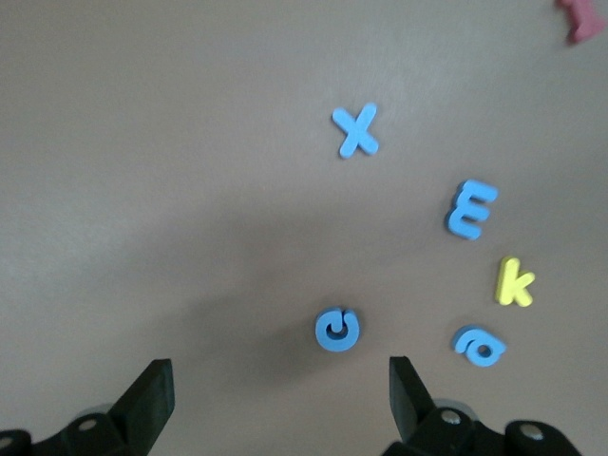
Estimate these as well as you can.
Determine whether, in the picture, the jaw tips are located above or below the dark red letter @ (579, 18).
below
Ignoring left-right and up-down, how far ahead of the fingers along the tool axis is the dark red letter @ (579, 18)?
0.080 m
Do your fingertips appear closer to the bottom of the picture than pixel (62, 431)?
no
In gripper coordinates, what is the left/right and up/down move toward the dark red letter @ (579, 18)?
0.179 m right and 0.181 m up
